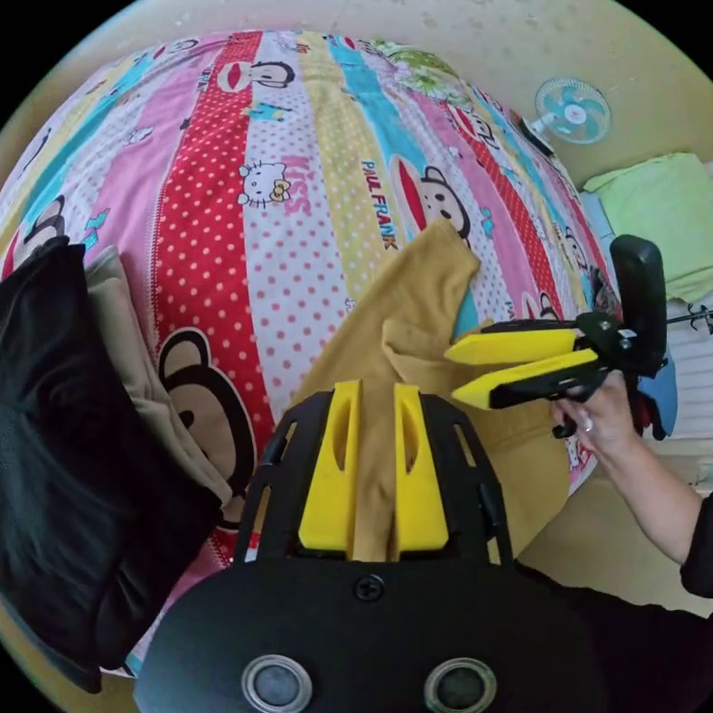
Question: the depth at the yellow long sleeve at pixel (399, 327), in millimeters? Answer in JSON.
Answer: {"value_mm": 278}

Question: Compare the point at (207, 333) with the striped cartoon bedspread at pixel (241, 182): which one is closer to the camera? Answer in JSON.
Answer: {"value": "point at (207, 333)"}

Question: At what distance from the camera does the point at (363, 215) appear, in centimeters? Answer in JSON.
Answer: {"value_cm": 30.6}

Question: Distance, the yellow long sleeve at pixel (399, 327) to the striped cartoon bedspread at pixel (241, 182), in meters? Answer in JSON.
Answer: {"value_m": 0.262}

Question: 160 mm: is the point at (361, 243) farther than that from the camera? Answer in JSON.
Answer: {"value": true}

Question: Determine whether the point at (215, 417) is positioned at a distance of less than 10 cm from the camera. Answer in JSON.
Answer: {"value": false}

